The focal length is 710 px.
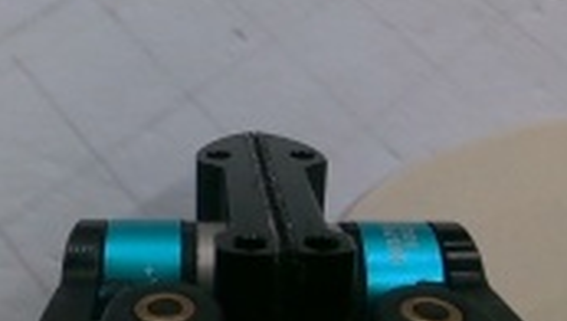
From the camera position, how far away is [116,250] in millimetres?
80

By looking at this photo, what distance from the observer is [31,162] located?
0.113m

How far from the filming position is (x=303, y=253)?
75 mm

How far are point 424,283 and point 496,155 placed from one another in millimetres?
54

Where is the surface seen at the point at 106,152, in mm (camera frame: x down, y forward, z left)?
(-1, 116, 30)

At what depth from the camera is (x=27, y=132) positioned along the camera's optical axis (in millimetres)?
116

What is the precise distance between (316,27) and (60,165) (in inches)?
2.14

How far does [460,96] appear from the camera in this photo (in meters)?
0.133

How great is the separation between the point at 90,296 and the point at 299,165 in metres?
0.032

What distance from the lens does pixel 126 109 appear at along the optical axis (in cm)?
12.1

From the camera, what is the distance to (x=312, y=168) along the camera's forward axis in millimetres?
93

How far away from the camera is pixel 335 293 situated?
7.6 cm

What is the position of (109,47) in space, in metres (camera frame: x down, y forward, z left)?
(-0.021, 0.126, 0.032)

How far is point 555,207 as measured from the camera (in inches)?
4.93

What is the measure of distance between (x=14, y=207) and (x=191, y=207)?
0.028 metres

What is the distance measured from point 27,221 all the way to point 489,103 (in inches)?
3.28

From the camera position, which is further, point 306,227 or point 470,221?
point 470,221

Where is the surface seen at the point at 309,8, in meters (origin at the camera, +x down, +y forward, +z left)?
(-0.029, 0.138, -0.004)

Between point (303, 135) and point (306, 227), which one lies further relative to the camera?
point (303, 135)
